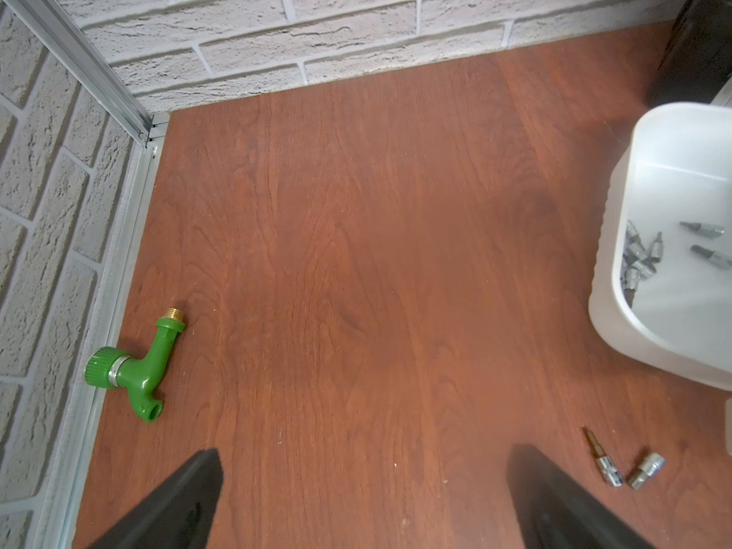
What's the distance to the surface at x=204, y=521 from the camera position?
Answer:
82 millimetres
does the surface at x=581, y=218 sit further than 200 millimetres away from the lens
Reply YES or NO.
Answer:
YES
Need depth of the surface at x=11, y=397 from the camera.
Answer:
321 millimetres
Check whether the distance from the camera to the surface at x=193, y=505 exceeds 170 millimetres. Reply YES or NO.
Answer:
NO
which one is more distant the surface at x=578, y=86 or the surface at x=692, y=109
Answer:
the surface at x=578, y=86
